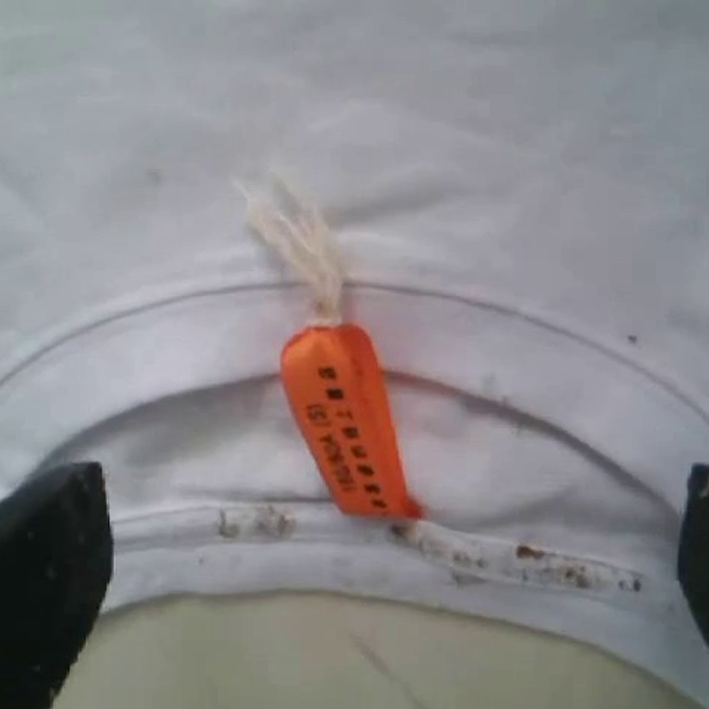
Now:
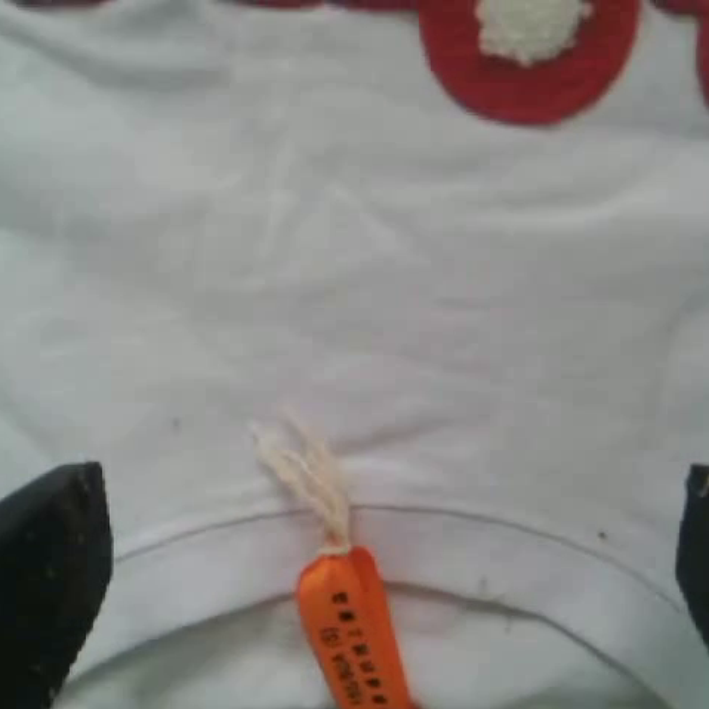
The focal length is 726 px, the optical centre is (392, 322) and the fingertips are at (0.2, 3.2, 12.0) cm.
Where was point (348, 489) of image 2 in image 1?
[343, 261]
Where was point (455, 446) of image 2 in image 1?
[468, 222]
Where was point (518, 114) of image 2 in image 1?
out of view
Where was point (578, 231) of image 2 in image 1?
out of view
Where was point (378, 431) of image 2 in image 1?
[380, 198]
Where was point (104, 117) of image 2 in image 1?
out of view
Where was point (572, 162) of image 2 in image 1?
out of view
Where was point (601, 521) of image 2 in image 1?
[633, 323]
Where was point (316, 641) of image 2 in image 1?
[302, 419]
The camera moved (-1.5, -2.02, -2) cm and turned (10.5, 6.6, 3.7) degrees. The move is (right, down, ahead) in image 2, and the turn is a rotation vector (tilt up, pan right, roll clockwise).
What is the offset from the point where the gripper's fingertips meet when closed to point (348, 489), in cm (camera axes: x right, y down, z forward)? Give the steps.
Same point in image 1: (343, 261)
Lens distortion: small
Without the rotation = (343, 261) rotated by (-10.5, -6.6, -3.7) degrees = (258, 401)
Parallax in x = 258 - 348 = -90 px
Pixels from centre = 258 - 392 = -134 px
Depth = (focal length · move right - pixels from centre · move ahead) / parallax = (726 · (-1.5) - (-134) · (-2)) / (-90) = (-1089 - 268) / (-90) = -1357 / (-90) = 15.1 cm
Right of the camera = (x - centre x) · depth / focal length = (348 - 392) · 15.1 / 726 = -0.9 cm
Down from the camera = (y - centre y) · depth / focal length = (489 - 322) · 15.1 / 726 = 3.5 cm
Offset = (right, down, depth) - fingertips = (-0.9, 3.5, 15.1) - (0.2, 3.2, 12.0) = (-1.1, 0.3, 3.1) cm
Between the fingers? no
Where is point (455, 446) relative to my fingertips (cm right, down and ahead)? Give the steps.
Same point in image 1: (468, 222)
Lens distortion: small
Without the rotation = (468, 222) rotated by (-10.5, -6.6, -3.7) degrees = (381, 354)
Parallax in y = 354 - 446 = -92 px
Pixels from centre = 354 - 322 = 32 px
Depth = (focal length · move down - pixels from centre · move ahead) / parallax = (726 · (-2.02) - 32 · (-2)) / (-92) = (-1466.52 - (-64)) / (-92) = -1402.52 / (-92) = 15.2 cm
Right of the camera = (x - centre x) · depth / focal length = (455 - 392) · 15.2 / 726 = 1.3 cm
Down from the camera = (y - centre y) · depth / focal length = (446 - 322) · 15.2 / 726 = 2.6 cm
Offset = (right, down, depth) - fingertips = (1.3, 2.6, 15.2) - (0.2, 3.2, 12.0) = (1.1, -0.6, 3.2) cm
Between the fingers? no
